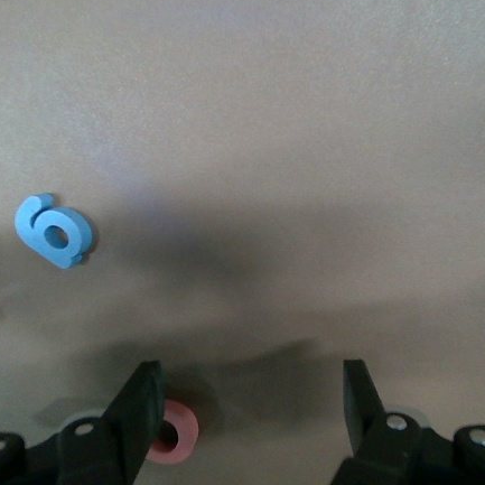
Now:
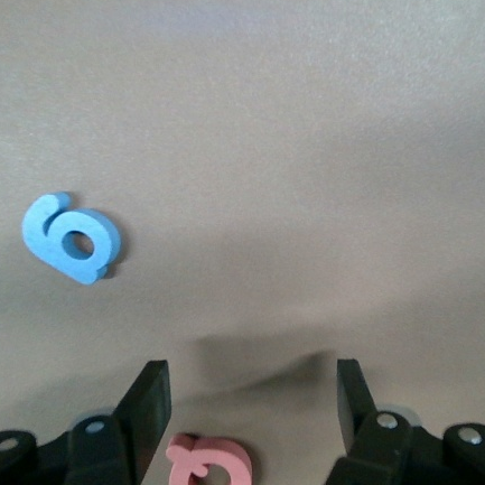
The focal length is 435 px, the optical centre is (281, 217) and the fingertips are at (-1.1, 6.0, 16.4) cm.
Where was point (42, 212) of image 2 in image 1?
[29, 209]
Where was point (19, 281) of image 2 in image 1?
[13, 263]
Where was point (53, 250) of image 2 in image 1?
[37, 240]
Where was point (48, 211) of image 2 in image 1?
[34, 209]
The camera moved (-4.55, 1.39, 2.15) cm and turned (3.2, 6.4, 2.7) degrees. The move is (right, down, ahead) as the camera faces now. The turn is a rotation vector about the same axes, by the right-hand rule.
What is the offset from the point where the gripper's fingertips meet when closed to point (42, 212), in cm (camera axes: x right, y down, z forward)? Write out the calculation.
In image 1: (29, 209)
Lens distortion: small
With the camera's turn undone = (29, 209) rotated by (-3.2, -6.4, -2.7) degrees = (-41, 248)
Shift in x = -41 − 42 = -83 px
Pixels from centre = -41 − 281 = -322 px
Depth = (focal length × move right − pixels from centre × move ahead) / shift = (435 × (-4.55) − (-322) × 2.15) / (-83) = (-1979.25 − (-692.3)) / (-83) = -1286.95 / (-83) = 15.5 cm
Right of the camera = (x − centre x) × depth / focal length = (42 − 281) × 15.5 / 435 = -8.5 cm
Down from the camera = (y − centre y) × depth / focal length = (212 − 217) × 15.5 / 435 = -0.2 cm
From the fingertips = (right, down, depth) − fingertips = (-8.5, -0.2, 15.5) − (-1.1, 6.0, 16.4) = (-7.4, -6.2, -0.9) cm
Would closing now pinch that exact spot? no
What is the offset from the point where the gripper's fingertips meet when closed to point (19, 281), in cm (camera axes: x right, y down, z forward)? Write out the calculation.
In image 1: (13, 263)
Lens distortion: small
With the camera's turn undone = (13, 263) rotated by (-3.2, -6.4, -2.7) degrees = (-59, 307)
Shift in x = -59 − 19 = -78 px
Pixels from centre = -59 − 281 = -340 px
Depth = (focal length × move right − pixels from centre × move ahead) / shift = (435 × (-4.55) − (-340) × 2.15) / (-78) = (-1979.25 − (-731)) / (-78) = -1248.25 / (-78) = 16.0 cm
Right of the camera = (x − centre x) × depth / focal length = (19 − 281) × 16.0 / 435 = -9.6 cm
Down from the camera = (y − centre y) × depth / focal length = (281 − 217) × 16.0 / 435 = 2.4 cm
From the fingertips = (right, down, depth) − fingertips = (-9.6, 2.4, 16.0) − (-1.1, 6.0, 16.4) = (-8.5, -3.6, -0.4) cm
Would closing now pinch that exact spot? no
